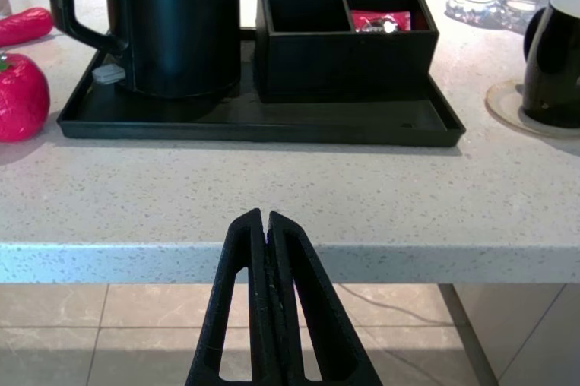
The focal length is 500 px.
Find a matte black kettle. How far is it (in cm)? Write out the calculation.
Pixel: (172, 11)
Endpoints: (71, 36), (239, 36)
Apparent size = 239 - 71 = 168 px
Real size ~ 16.5 cm
Depth = focal length * real size / apparent size = 500 * 16.5 / 168 = 49.1 cm
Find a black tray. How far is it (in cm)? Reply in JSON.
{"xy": [406, 116], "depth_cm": 48.3}
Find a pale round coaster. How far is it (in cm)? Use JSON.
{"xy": [504, 95], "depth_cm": 51.3}
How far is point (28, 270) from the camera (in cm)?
35.5
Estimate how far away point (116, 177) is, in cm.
40.4
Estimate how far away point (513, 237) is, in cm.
35.5
